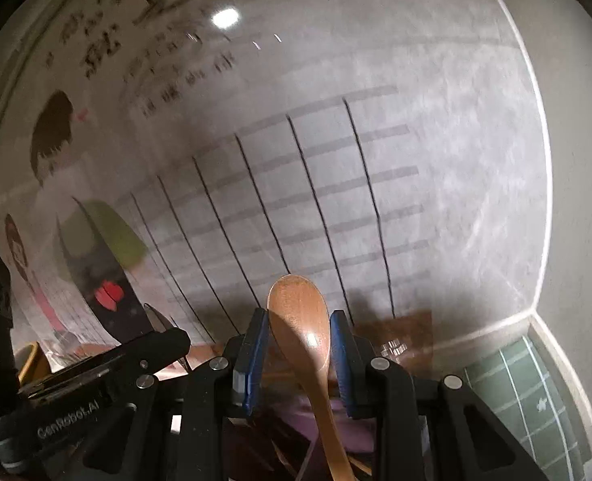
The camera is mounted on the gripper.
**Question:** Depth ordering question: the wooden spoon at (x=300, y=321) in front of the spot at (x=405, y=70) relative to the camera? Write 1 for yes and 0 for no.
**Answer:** 1

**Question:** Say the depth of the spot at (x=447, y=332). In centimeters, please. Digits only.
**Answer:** 21.5

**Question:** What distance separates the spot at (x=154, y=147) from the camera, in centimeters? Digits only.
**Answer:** 18.0

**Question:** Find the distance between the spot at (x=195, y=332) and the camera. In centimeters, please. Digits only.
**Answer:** 26.5

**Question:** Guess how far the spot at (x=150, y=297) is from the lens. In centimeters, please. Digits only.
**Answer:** 25.3

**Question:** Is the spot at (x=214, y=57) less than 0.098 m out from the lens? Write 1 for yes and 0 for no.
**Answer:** 0

